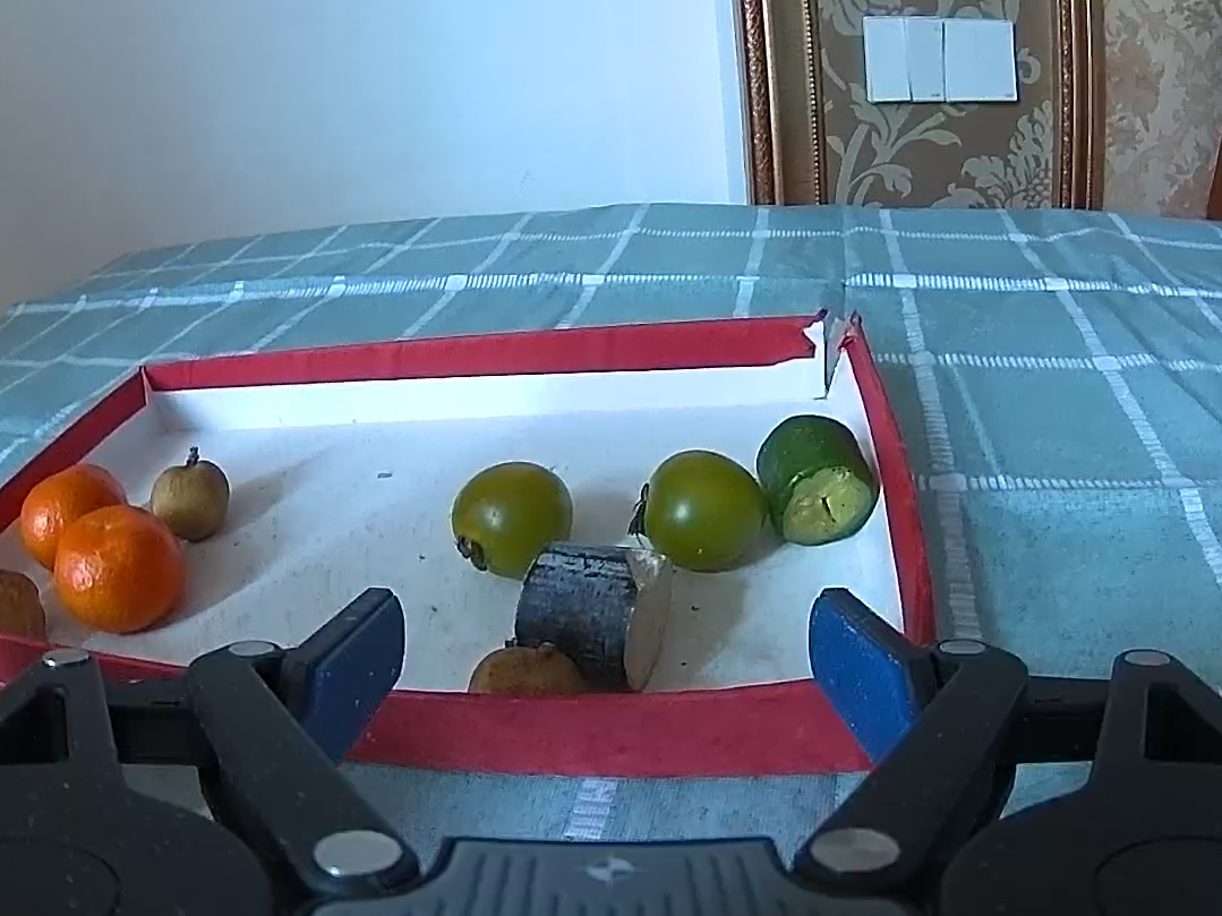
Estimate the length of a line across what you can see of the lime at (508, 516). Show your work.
True span ≈ 3.6 cm
Edge pixels: (464, 557), (555, 475)
Apparent span = √((555 - 464)² + (557 - 475)²) = 122 px
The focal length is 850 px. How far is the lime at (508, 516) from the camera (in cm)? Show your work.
Distance = focal length · true span / apparent span = 850 · 3.6 / 122 = 25.1 cm
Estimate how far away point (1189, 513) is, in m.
0.236
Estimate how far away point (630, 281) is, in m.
0.494
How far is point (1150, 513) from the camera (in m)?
0.241
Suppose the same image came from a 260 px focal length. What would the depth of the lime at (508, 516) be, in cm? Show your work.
Distance = focal length · true span / apparent span = 260 · 3.6 / 122 = 7.7 cm
